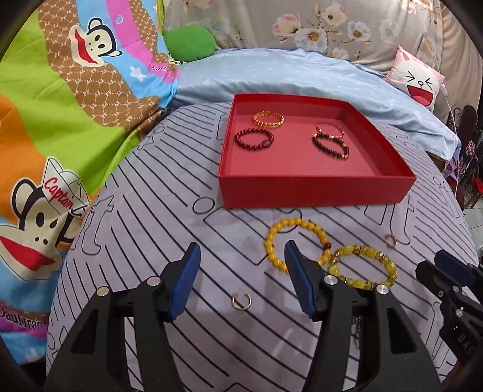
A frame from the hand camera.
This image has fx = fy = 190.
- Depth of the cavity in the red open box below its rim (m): 0.05
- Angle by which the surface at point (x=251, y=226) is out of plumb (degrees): 90
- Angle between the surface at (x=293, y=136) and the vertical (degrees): 90
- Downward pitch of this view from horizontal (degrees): 50
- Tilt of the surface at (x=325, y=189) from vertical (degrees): 1
